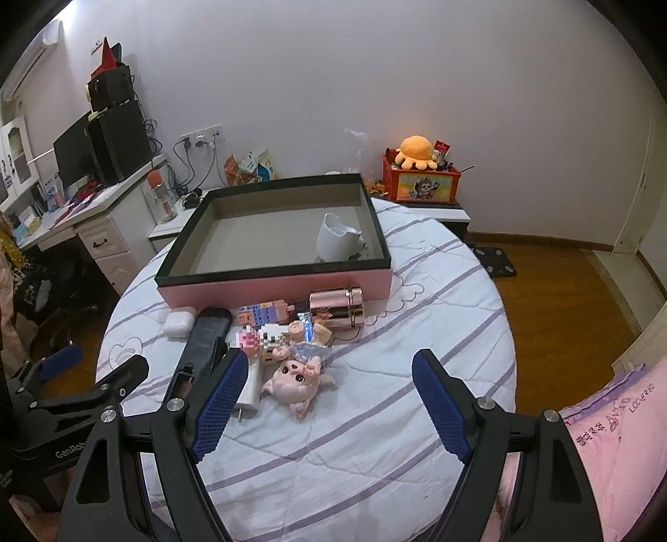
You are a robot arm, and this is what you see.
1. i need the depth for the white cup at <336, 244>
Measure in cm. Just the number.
30.5
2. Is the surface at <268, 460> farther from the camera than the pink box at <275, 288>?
Nope.
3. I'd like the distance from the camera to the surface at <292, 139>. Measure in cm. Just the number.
107.3
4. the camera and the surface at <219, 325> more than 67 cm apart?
Nope.
